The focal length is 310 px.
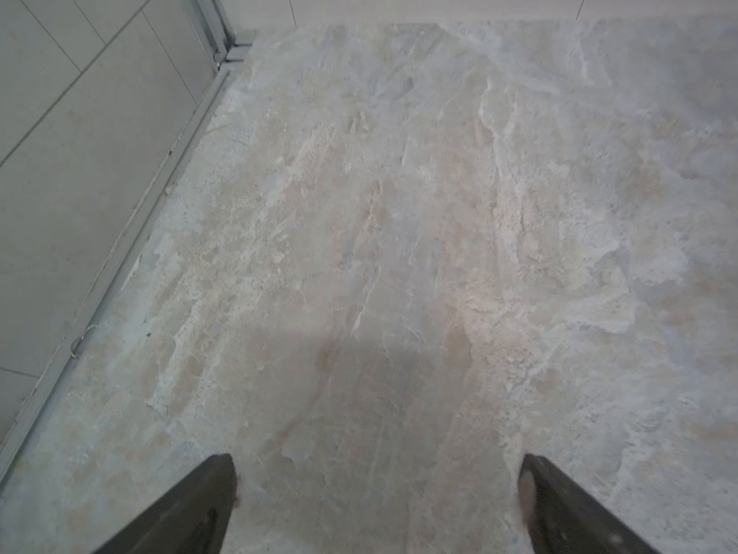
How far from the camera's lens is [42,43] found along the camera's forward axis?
220mm

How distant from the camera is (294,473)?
13.9cm

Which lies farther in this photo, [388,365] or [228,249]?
[228,249]

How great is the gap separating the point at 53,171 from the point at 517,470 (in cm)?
33.4

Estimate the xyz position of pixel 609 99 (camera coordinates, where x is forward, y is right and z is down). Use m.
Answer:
(0.217, 0.172, -0.118)

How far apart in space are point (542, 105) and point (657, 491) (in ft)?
0.737

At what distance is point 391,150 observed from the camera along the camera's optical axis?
222 millimetres

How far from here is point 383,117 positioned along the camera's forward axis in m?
0.240

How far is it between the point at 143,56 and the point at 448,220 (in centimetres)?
30.0

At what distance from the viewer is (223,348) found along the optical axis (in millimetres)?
171

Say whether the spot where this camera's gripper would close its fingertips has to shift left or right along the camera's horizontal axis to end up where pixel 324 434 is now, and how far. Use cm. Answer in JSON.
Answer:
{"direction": "left", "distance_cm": 2.4}

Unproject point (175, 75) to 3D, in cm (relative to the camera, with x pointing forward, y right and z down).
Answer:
(30.9, -18.5, -18.0)

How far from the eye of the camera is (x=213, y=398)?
16.0 cm

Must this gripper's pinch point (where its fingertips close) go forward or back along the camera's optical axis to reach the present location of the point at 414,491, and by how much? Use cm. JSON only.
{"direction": "forward", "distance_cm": 3.6}

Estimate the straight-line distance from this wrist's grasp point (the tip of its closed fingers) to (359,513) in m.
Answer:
0.055

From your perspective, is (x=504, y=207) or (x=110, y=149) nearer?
(x=504, y=207)

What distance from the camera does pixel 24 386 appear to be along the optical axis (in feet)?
0.667

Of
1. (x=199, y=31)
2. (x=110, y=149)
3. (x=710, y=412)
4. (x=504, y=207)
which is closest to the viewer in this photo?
(x=710, y=412)

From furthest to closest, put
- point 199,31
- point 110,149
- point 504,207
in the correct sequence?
point 199,31, point 110,149, point 504,207

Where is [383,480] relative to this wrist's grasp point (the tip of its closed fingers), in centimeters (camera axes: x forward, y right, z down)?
(3.9, 0.3, 3.0)

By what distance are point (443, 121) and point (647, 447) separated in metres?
0.213

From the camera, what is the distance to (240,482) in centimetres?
14.2

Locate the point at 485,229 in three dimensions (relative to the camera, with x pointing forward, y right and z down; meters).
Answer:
(0.182, 0.069, -0.026)

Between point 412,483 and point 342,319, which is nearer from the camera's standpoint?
point 412,483

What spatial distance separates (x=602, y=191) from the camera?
0.183 m

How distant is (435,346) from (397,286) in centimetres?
3.8

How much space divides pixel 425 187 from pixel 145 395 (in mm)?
196
